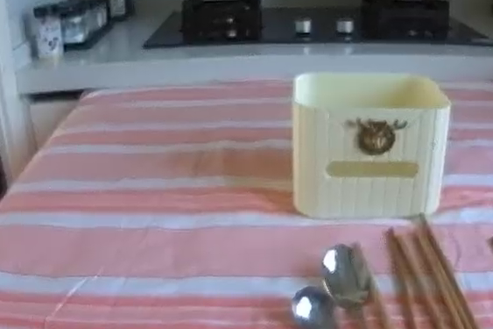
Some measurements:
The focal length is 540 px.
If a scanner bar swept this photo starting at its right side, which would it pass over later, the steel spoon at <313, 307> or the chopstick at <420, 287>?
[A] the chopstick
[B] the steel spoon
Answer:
[B] the steel spoon
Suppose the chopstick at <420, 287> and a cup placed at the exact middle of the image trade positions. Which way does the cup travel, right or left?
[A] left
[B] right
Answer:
[B] right
